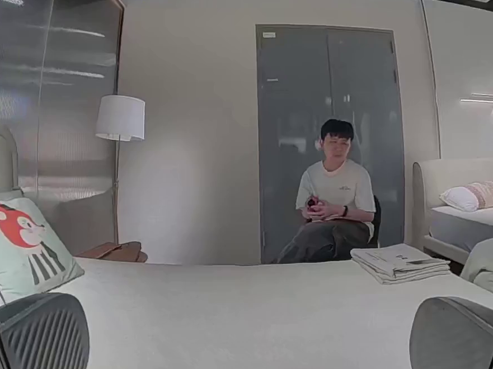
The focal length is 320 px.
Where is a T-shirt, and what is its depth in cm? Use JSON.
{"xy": [348, 185], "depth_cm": 189.3}
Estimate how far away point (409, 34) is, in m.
3.006
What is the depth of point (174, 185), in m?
2.857
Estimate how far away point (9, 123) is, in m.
1.374
